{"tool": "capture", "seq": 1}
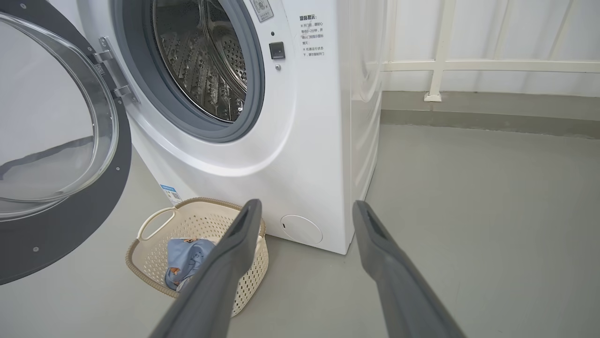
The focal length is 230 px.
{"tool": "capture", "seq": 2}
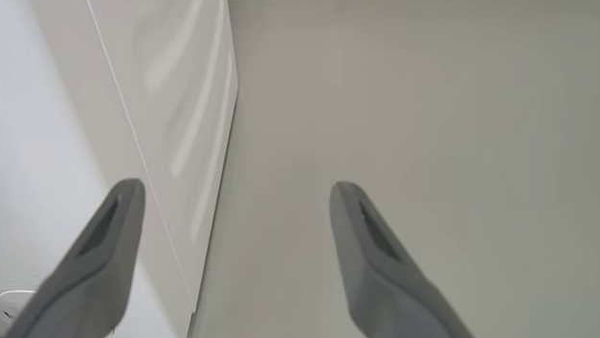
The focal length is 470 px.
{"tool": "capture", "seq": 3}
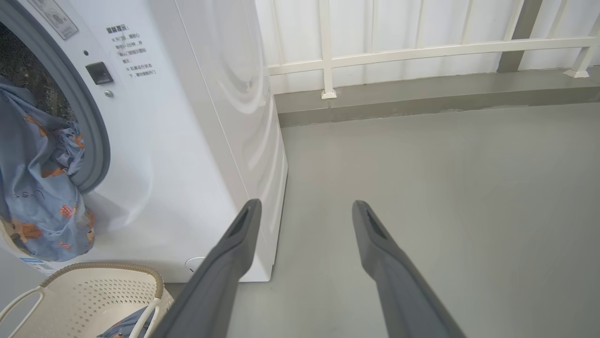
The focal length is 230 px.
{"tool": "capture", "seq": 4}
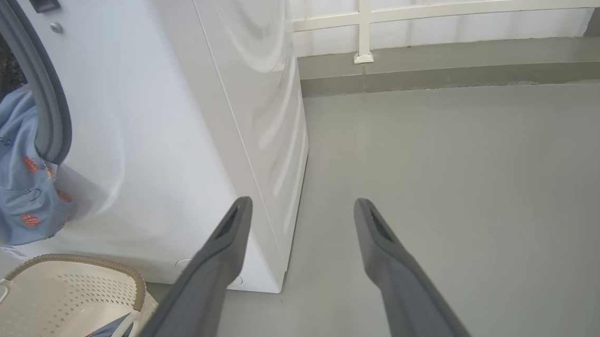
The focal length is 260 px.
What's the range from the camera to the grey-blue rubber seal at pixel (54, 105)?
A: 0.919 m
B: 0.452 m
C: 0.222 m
C
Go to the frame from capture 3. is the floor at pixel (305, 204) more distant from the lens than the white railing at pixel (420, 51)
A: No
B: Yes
A
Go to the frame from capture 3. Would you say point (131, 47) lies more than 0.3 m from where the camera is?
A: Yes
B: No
B
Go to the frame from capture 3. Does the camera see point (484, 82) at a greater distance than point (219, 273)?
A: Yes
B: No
A
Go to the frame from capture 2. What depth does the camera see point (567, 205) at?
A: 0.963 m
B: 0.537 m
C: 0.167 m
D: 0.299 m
B
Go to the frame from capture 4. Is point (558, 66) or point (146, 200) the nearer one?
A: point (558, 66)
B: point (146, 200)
B
